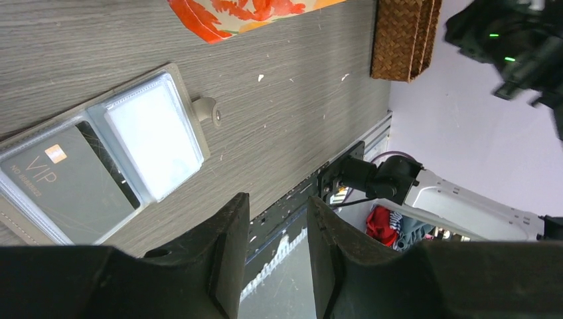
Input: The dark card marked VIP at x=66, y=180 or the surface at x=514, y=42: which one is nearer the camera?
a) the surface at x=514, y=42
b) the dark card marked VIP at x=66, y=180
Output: b)
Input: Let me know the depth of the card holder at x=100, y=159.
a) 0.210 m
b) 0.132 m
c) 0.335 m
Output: a)
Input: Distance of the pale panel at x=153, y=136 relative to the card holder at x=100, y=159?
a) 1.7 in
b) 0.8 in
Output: a)
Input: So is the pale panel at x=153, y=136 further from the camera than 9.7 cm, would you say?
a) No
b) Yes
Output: b)
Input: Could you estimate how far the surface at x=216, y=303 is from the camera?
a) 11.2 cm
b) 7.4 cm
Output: b)
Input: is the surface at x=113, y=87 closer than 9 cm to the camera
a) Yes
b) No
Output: b)
